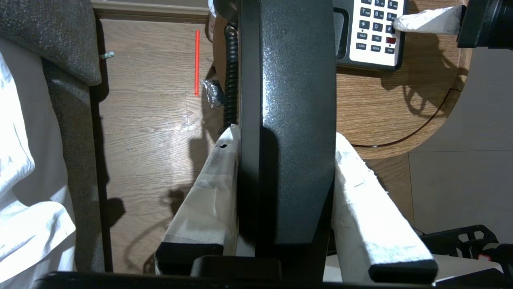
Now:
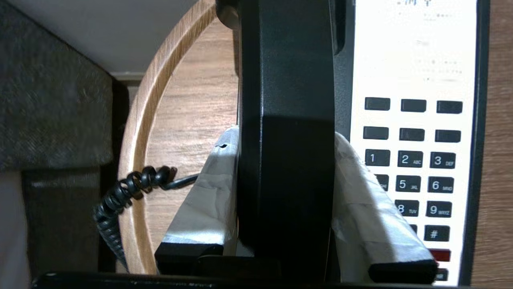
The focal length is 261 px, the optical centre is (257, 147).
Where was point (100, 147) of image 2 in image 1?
[94, 64]
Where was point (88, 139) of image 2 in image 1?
[87, 52]
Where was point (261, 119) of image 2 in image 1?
moved
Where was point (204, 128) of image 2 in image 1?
out of view
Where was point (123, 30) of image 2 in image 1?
out of view
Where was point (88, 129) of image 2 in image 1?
[86, 42]
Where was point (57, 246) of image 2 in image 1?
[74, 146]
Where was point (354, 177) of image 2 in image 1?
on the gripper
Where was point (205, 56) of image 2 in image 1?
out of view
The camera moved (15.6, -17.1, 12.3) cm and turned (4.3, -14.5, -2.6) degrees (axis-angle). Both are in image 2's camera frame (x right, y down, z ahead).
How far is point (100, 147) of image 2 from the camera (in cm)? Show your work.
Same point in image 1: (94, 64)
Lens distortion: small
Corrected for the turn = (94, 64) rotated by (-4.3, 14.5, 2.6) degrees = (180, 88)
Parallax in x = 180 - 100 = 80 px
Pixels from centre = 180 - 257 = -77 px
Depth = (focal length * move right - pixels from centre * move ahead) / parallax = (261 * 15.6 - (-77) * 12.3) / 80 = (4071.6 - (-947.1)) / 80 = 5018.7 / 80 = 62.7 cm
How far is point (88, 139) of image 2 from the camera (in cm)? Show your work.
Same point in image 1: (87, 52)
Lens distortion: small
Corrected for the turn = (87, 52) rotated by (-4.3, 14.5, 2.6) degrees = (175, 78)
Parallax in x = 175 - 88 = 87 px
Pixels from centre = 175 - 257 = -82 px
Depth = (focal length * move right - pixels from centre * move ahead) / parallax = (261 * 15.6 - (-82) * 12.3) / 87 = (4071.6 - (-1008.6)) / 87 = 5080.2 / 87 = 58.4 cm
